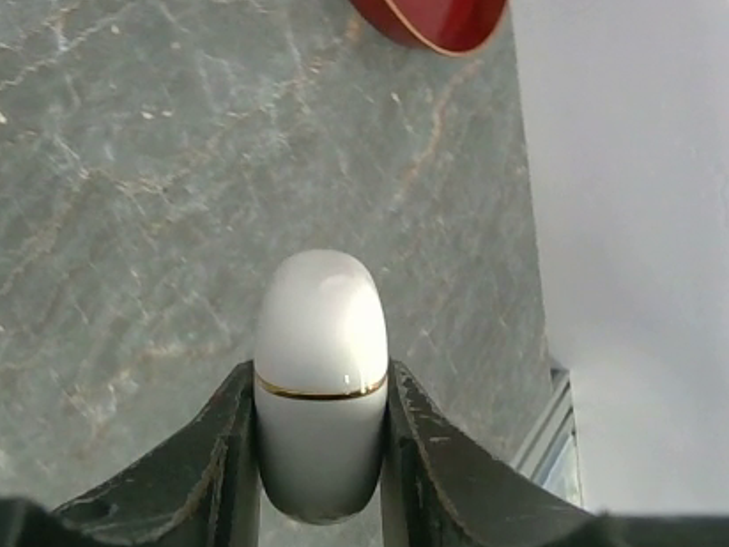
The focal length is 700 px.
**How do the spot at pixel <634, 234> and the spot at pixel <314, 392> compare, which is closer to the camera? Answer in JSON.**
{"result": "spot at pixel <314, 392>"}

**How much farther from the viewer is the spot at pixel <338, 542> than the spot at pixel <85, 544>? I need it in centimeters. Answer in JSON.**
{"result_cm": 34.0}

**Which sits in front relative to the camera, the spot at pixel <646, 400> or the spot at pixel <209, 53>? Answer in JSON.**
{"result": "spot at pixel <209, 53>"}

**Work out how far the spot at pixel <690, 328> is from the camera's viewpoint. I need it in centimeters. Answer in JSON.**
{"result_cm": 66.9}

